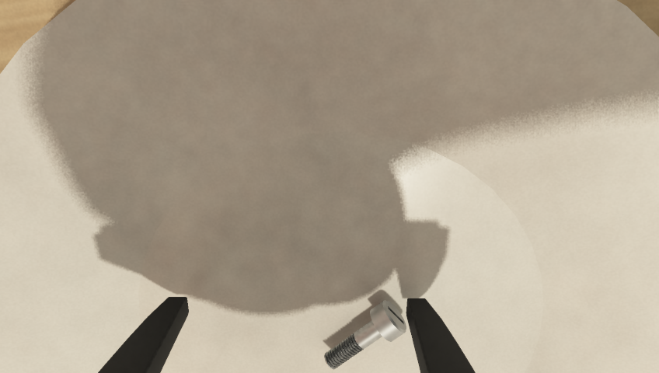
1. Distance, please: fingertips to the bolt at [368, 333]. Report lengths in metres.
Close to 0.024 m.
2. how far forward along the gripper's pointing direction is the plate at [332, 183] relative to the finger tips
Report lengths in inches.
0.3 in from the fingertips.
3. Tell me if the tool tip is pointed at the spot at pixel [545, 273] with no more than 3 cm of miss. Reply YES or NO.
NO
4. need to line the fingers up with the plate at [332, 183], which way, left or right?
Right, I think.
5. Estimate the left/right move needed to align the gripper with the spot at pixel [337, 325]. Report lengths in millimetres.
12 mm right to line up with the spot at pixel [337, 325].
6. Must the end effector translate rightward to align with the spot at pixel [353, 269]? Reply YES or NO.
YES
